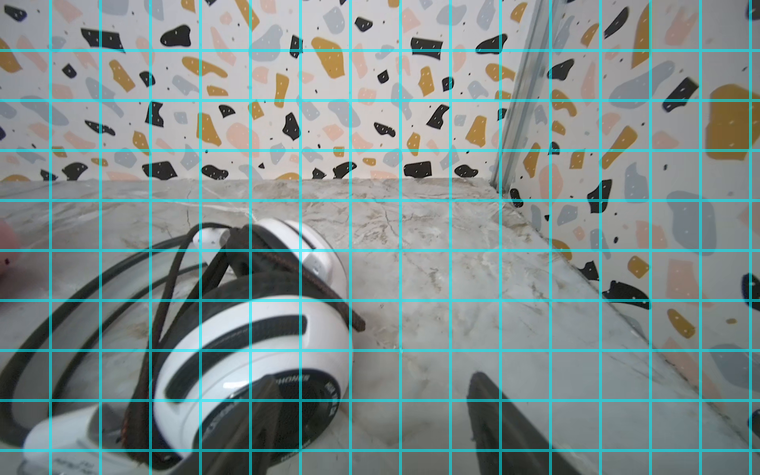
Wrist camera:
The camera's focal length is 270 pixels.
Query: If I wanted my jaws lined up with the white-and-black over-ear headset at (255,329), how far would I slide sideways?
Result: Left: 52 millimeters
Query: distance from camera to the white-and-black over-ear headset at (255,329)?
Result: About 119 millimeters
